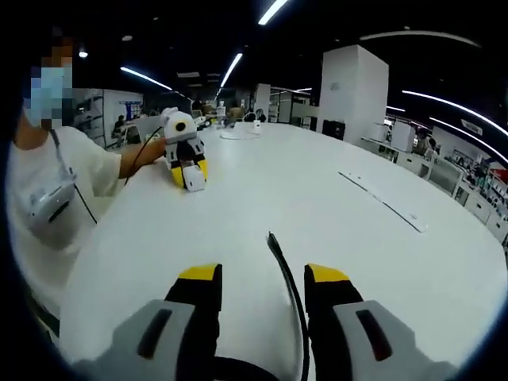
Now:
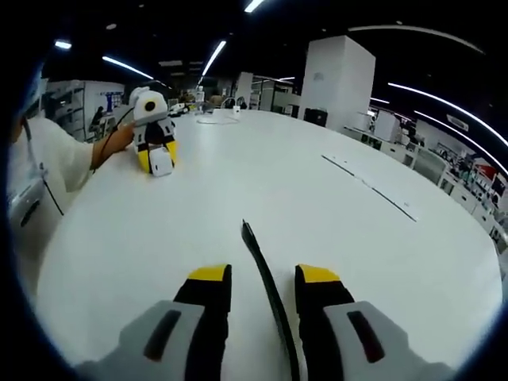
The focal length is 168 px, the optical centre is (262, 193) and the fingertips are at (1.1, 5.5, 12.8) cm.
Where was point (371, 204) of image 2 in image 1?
[381, 217]
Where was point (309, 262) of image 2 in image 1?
[319, 263]
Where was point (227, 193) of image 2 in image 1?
[254, 207]
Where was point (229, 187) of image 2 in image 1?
[256, 202]
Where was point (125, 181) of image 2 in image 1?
[160, 193]
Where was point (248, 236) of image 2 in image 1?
[274, 244]
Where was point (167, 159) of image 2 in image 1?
[200, 177]
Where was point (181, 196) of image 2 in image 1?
[214, 209]
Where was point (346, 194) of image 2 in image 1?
[357, 208]
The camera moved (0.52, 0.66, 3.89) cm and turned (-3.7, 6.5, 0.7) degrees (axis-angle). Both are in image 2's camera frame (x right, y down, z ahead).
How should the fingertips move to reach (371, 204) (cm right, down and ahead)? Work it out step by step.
In image 1: (381, 217)
Lens distortion: too large to triangulate
Depth by eye ≈ 24.1 cm
Right of the camera ≈ 18.5 cm
Down from the camera ≈ 1.8 cm
From the fingertips = (right, down, depth) - fingertips = (18.5, 1.8, 24.1) - (1.1, 5.5, 12.8) = (17.4, -3.7, 11.3) cm
Would the fingertips close on that exact spot? no
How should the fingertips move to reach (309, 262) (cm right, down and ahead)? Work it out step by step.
In image 1: (319, 263)
Lens distortion: too large to triangulate
Depth by eye ≈ 13.7 cm
Right of the camera ≈ 4.1 cm
Down from the camera ≈ 6.1 cm
From the fingertips = (right, down, depth) - fingertips = (4.1, 6.1, 13.7) - (1.1, 5.5, 12.8) = (3.0, 0.6, 0.9) cm
Would the fingertips close on that exact spot? maybe
